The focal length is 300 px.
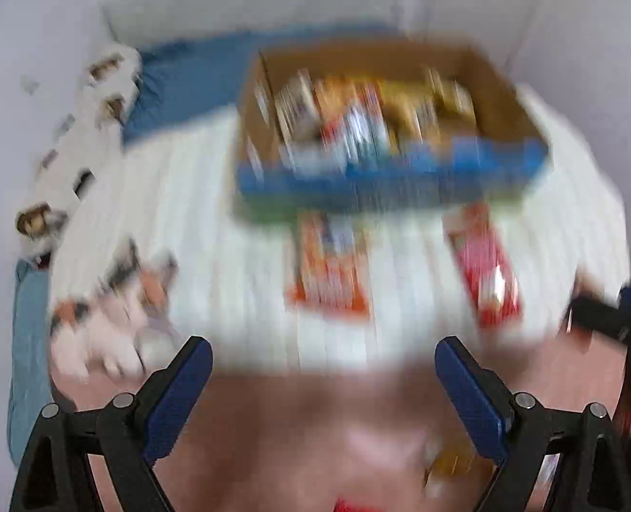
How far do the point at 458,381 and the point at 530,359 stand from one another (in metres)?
0.27

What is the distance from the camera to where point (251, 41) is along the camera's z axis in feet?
3.63

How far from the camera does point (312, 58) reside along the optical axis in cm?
35.0

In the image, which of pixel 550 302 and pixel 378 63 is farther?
pixel 378 63

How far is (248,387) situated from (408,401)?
164mm

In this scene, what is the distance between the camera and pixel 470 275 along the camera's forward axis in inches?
11.53

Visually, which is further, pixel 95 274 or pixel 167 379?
pixel 95 274

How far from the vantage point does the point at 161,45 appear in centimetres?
109.3

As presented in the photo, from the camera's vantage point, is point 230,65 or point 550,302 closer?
point 550,302

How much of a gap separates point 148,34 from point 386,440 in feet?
6.04

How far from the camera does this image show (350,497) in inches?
9.03

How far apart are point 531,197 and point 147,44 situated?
1.78m

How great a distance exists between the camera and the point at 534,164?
21.6 cm

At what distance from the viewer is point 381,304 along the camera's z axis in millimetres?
296

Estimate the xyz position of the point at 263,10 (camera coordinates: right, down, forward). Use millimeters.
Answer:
(-270, -1229, 1079)

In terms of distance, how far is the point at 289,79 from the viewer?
380 millimetres

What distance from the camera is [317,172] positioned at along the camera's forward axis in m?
0.23

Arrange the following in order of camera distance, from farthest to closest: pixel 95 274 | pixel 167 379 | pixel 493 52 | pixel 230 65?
1. pixel 493 52
2. pixel 230 65
3. pixel 95 274
4. pixel 167 379

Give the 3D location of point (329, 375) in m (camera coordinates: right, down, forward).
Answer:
(0.014, 0.119, 0.276)

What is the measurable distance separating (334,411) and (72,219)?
48.4 cm

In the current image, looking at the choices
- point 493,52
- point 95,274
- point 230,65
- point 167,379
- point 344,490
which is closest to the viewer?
point 167,379

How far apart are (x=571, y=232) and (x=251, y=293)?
42.0cm

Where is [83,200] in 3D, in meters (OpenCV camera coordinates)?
(-0.385, -0.092, 0.371)
